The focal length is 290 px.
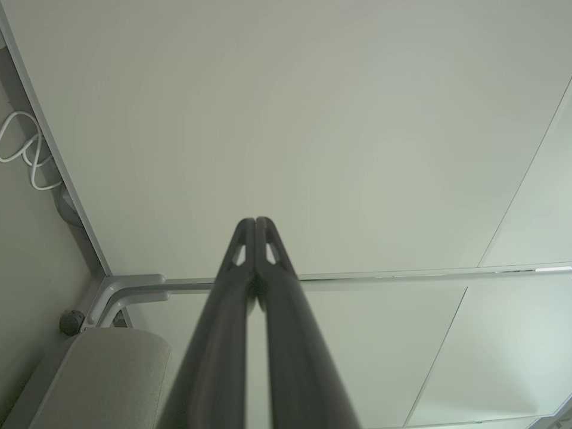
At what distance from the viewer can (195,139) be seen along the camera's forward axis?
0.659 meters

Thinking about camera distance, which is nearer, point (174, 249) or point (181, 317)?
point (174, 249)

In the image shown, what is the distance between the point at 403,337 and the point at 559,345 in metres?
0.652

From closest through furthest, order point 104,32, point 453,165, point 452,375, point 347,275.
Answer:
point 104,32, point 453,165, point 347,275, point 452,375

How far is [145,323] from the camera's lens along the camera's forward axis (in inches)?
40.37

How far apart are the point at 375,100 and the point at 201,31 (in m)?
0.387

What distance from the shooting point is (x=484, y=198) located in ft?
2.668

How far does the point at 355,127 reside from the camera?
0.676 metres

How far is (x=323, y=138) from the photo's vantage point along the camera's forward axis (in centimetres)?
68.5

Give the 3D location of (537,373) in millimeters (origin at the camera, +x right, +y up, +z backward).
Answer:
(1075, -684, -1296)

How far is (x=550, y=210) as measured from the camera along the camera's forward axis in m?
0.846

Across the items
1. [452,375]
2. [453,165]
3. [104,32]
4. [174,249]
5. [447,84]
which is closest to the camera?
[104,32]

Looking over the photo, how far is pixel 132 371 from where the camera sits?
58.4 centimetres

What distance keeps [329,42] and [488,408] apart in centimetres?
180.2

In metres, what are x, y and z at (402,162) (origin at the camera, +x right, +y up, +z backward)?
(0.284, 0.128, -0.732)

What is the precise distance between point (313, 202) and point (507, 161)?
48.8cm

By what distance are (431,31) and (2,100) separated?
0.914 meters

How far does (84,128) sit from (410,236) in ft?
2.919

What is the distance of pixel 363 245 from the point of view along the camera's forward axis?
2.885ft

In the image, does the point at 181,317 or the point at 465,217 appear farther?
the point at 181,317

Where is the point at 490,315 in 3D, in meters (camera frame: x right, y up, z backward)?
(0.689, -0.341, -1.032)

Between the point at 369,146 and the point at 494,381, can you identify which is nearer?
the point at 369,146

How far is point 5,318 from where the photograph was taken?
0.568m
